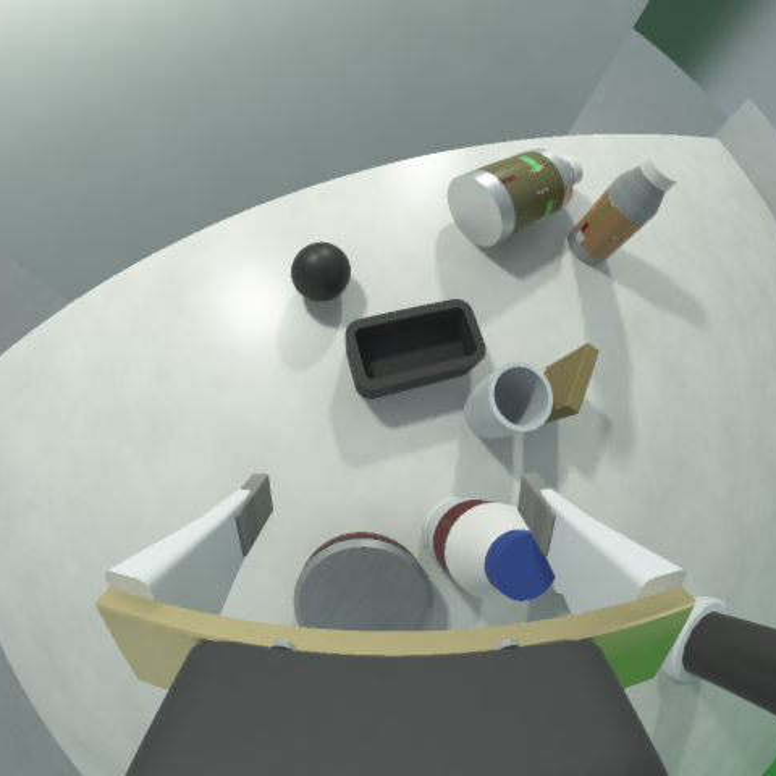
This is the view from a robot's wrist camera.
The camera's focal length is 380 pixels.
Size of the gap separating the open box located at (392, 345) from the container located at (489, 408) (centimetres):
1.1
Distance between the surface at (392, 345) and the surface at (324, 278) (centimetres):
6.6
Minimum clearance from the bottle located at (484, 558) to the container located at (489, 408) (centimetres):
4.2
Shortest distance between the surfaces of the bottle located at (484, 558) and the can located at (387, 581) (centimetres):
1.0
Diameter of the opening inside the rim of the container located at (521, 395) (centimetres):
3.6
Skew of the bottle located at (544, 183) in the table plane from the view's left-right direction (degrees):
35
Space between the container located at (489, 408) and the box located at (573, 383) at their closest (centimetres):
0.7
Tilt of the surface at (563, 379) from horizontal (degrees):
90
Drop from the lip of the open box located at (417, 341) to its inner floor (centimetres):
2.5
